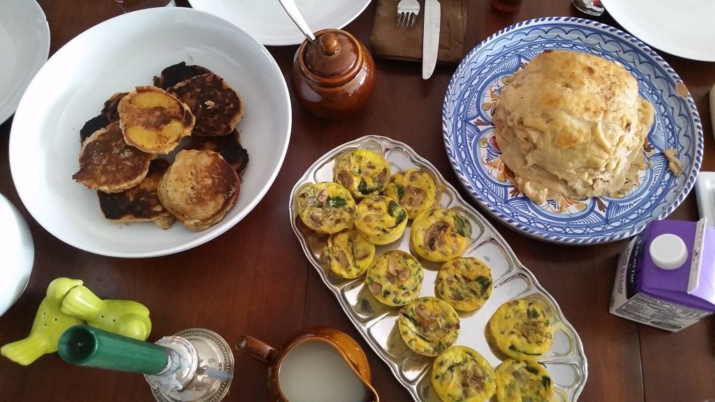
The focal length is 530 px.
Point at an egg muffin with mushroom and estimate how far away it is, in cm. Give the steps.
Pixel: (522, 329)
Endpoints: (494, 314), (550, 345)
Span in pixels = sqrt((550 - 494)**2 + (345 - 314)**2) = 64 px
Physical span ~ 6.6 cm
Depth = focal length * physical span / span in pixels = 530 * 6.6 / 64 = 54.7 cm
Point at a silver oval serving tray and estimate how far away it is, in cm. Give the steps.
Pixel: (472, 322)
Endpoints: (298, 182), (581, 389)
Span in pixels = sqrt((581 - 298)**2 + (389 - 182)**2) = 351 px
Physical span ~ 37.8 cm
Depth = focal length * physical span / span in pixels = 530 * 37.8 / 351 = 57.1 cm
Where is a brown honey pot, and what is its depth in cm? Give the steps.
Pixel: (332, 75)
Endpoints: (332, 118), (333, 29)
Span in pixels = sqrt((333 - 332)**2 + (118 - 29)**2) = 89 px
Physical span ~ 10.1 cm
Depth = focal length * physical span / span in pixels = 530 * 10.1 / 89 = 60.1 cm
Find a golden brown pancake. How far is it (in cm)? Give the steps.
Pixel: (111, 162)
Endpoints: (79, 157), (148, 167)
Span in pixels = sqrt((148 - 79)**2 + (167 - 157)**2) = 70 px
Physical span ~ 7.7 cm
Depth = focal length * physical span / span in pixels = 530 * 7.7 / 70 = 58.3 cm
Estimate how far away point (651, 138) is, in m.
0.642
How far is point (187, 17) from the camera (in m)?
0.660
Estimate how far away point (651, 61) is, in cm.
66.6
